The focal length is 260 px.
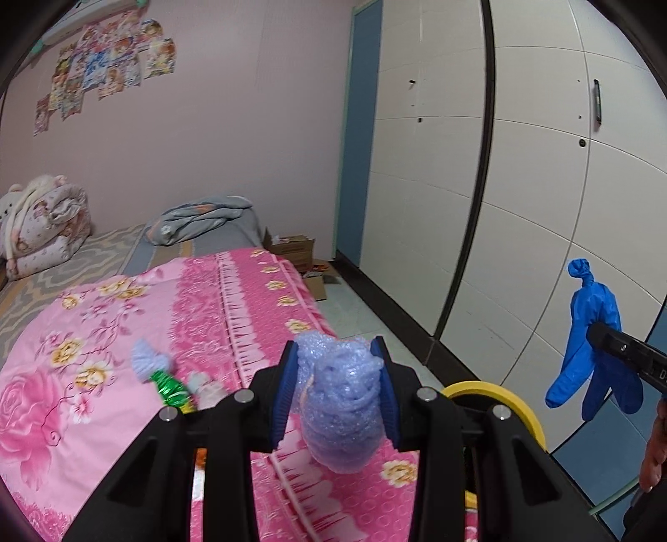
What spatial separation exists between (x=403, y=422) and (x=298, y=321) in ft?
1.56

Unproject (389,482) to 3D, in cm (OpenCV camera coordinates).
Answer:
(7.0, 24.8, 24.5)

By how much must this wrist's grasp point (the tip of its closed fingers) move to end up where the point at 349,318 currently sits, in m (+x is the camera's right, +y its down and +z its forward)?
(0.098, 0.173, 1.391)

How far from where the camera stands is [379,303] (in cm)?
149.9

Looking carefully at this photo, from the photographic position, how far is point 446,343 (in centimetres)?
103.4

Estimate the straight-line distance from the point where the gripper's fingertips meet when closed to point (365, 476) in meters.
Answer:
0.24

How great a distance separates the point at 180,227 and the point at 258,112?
2.958ft

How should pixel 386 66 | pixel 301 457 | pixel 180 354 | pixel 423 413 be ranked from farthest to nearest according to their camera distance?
pixel 386 66, pixel 180 354, pixel 301 457, pixel 423 413

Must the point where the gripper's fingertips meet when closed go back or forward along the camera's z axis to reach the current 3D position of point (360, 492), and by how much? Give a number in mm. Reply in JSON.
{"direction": "forward", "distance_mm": 99}

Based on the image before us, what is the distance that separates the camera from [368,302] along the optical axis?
162.6cm

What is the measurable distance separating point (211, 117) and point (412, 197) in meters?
1.28

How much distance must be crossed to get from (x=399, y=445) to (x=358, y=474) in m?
0.27

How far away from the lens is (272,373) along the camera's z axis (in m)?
0.09

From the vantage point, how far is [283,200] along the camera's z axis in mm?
1659

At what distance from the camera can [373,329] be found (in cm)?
144.9

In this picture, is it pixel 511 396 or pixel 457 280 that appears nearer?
pixel 511 396

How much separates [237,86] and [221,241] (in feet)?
3.46

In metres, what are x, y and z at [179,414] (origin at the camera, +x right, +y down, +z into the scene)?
(-0.048, 0.040, 0.061)

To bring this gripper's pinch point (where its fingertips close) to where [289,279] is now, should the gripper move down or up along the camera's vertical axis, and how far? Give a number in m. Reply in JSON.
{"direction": "up", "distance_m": 0.048}

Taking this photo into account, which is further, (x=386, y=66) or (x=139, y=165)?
(x=139, y=165)

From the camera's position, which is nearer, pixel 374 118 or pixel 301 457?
pixel 301 457

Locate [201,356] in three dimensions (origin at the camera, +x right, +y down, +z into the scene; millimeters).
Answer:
(-236, 130, 403)

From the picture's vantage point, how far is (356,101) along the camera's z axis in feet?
4.36

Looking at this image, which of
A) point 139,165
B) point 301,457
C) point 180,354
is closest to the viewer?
point 301,457

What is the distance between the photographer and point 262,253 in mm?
846

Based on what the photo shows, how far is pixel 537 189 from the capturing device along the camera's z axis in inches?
21.75

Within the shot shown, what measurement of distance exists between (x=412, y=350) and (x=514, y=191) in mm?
918
